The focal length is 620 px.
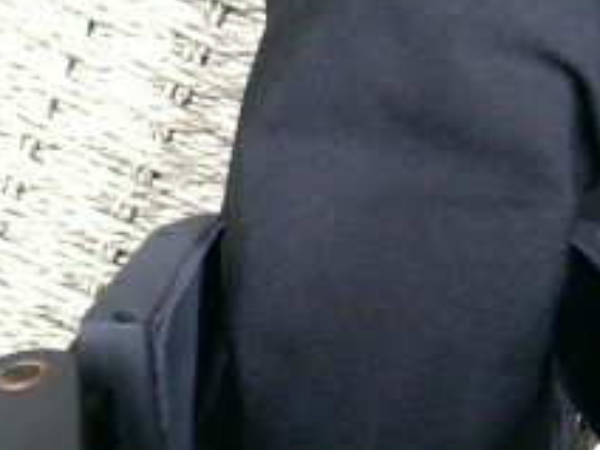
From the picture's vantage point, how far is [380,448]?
0.263 feet

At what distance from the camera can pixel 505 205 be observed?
8.3 centimetres

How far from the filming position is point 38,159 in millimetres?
149

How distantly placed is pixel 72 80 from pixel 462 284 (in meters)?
0.11

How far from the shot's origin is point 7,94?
0.485ft

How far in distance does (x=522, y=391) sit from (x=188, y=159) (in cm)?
9.7

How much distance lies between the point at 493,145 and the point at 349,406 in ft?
0.13

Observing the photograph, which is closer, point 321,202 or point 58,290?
point 321,202

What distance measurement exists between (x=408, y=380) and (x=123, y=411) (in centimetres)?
3.6

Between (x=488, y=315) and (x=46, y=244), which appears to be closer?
(x=488, y=315)

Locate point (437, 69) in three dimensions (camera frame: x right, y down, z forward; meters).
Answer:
(0.019, -0.021, 0.084)

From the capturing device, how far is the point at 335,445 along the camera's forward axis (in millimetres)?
81

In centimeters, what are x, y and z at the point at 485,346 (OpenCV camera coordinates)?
(2.5, 1.6, 8.0)

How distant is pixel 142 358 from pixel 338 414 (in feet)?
0.09

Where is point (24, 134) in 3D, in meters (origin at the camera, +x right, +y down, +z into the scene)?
(-0.063, -0.021, 0.149)

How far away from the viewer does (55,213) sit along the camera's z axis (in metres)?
0.15

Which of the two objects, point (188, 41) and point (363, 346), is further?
point (188, 41)

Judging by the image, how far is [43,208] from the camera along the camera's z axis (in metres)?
0.15

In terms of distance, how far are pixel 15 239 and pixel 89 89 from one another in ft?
0.13

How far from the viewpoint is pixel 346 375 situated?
8.2 centimetres

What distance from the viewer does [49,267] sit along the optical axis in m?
0.15
